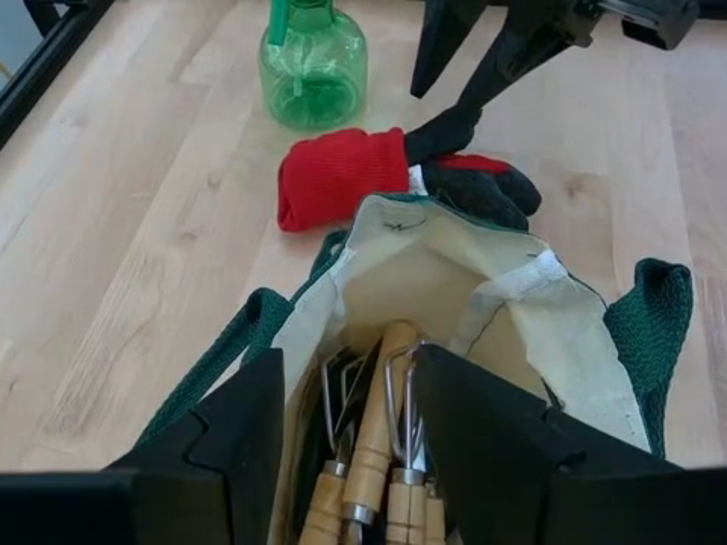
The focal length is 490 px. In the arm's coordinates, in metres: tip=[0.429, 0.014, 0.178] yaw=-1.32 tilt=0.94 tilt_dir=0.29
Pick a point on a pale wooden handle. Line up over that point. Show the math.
Pale wooden handle: pixel (406, 494)
Going straight down, the gripper lands at: (340, 480)
Gap right in the picture ≈ 0.027 m
Gap up in the picture ≈ -0.006 m
Picture right, in the arm's axes = (cos(yaw), sin(yaw)) = (cos(-1.32), sin(-1.32)) = (0.248, -0.969)
Picture up, in the arm's axes = (-sin(yaw), cos(yaw)) = (0.969, 0.248)
Move = gap right · picture right + gap up · picture up = 0.027 · (0.248, -0.969) + (-0.006) · (0.969, 0.248) = (0.001, -0.028) m
Goal = tip + move = (0.429, 0.014) + (0.001, -0.028) = (0.430, -0.014) m
Distance to move = √(0.001² + (-0.028)²) = 0.028 m
Lined up before the move (within 0.02 m)? 0.028 ≥ 0.02, so no
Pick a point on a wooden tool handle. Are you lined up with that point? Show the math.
Wooden tool handle: pixel (373, 447)
Going straight down, the gripper lands at: (340, 480)
Gap right in the picture ≈ 0.014 m
Gap up in the picture ≈ 0.011 m
Picture right, in the arm's axes = (cos(yaw), sin(yaw)) = (cos(-1.32), sin(-1.32)) = (0.248, -0.969)
Picture up, in the arm's axes = (-sin(yaw), cos(yaw)) = (0.969, 0.248)
Move = gap right · picture right + gap up · picture up = 0.014 · (0.248, -0.969) + 0.011 · (0.969, 0.248) = (0.014, -0.011) m
Goal = tip + move = (0.429, 0.014) + (0.014, -0.011) = (0.443, 0.003) m
Distance to move = √(0.014² + (-0.011)²) = 0.018 m
Lined up (within 0.02 m)? 0.018 < 0.02, so yes
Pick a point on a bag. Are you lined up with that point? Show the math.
Bag: pixel (429, 267)
Going straight down, the gripper lands at: (340, 480)
Gap right in the picture ≈ 0.038 m
Gap up in the picture ≈ 0.069 m
Picture right, in the arm's axes = (cos(yaw), sin(yaw)) = (cos(-1.32), sin(-1.32)) = (0.248, -0.969)
Picture up, in the arm's axes = (-sin(yaw), cos(yaw)) = (0.969, 0.248)
Move = gap right · picture right + gap up · picture up = 0.038 · (0.248, -0.969) + 0.069 · (0.969, 0.248) = (0.076, -0.020) m
Goal = tip + move = (0.429, 0.014) + (0.076, -0.020) = (0.505, -0.006) m
Distance to move = √(0.076² + (-0.020)²) = 0.079 m
Lined up (within 0.02 m)? 0.079 ≥ 0.02, so no
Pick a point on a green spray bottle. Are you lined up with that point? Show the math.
Green spray bottle: pixel (312, 44)
Going straight down, the gripper lands at: (340, 480)
Gap right in the picture ≈ -0.008 m
Gap up in the picture ≈ 0.300 m
Picture right, in the arm's axes = (cos(yaw), sin(yaw)) = (cos(-1.32), sin(-1.32)) = (0.248, -0.969)
Picture up, in the arm's axes = (-sin(yaw), cos(yaw)) = (0.969, 0.248)
Move = gap right · picture right + gap up · picture up = -0.008 · (0.248, -0.969) + 0.300 · (0.969, 0.248) = (0.289, 0.082) m
Goal = tip + move = (0.429, 0.014) + (0.289, 0.082) = (0.718, 0.096) m
Distance to move = √(0.289² + 0.082²) = 0.300 m
Lined up (within 0.02 m)? 0.300 ≥ 0.02, so no
